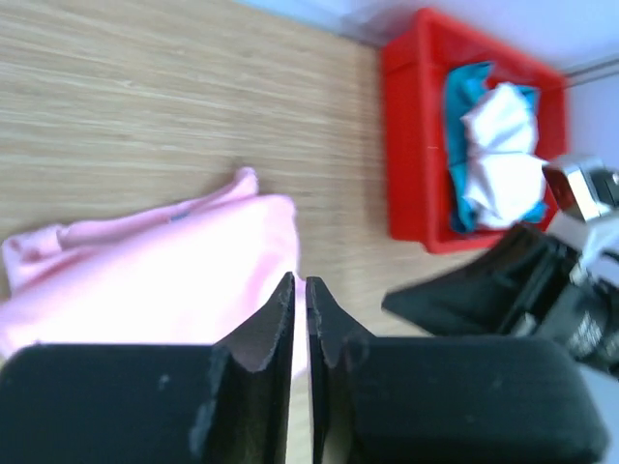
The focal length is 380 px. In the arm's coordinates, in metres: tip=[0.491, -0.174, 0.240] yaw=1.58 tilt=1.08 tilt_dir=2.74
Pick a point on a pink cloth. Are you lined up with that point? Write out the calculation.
Pink cloth: pixel (172, 275)
Spot straight below the gripper: (162, 270)
Gap right in the image ≈ 0.009 m
Gap up in the image ≈ -0.004 m
Image right, in the arm's axes = (cos(yaw), sin(yaw)) = (cos(1.58), sin(1.58)) = (-0.009, 1.000)
Image up, in the arm's axes = (-sin(yaw), cos(yaw)) = (-1.000, -0.009)
Move = gap right × image right + gap up × image up = 0.009 × (-0.009, 1.000) + (-0.004) × (-1.000, -0.009) = (0.004, 0.009) m
Goal = tip + move = (0.491, -0.174) + (0.004, 0.009) = (0.495, -0.165) m
Distance to move = √(0.004² + 0.009²) = 0.010 m
Lined up (within 0.02 m)? 0.010 < 0.02, so yes
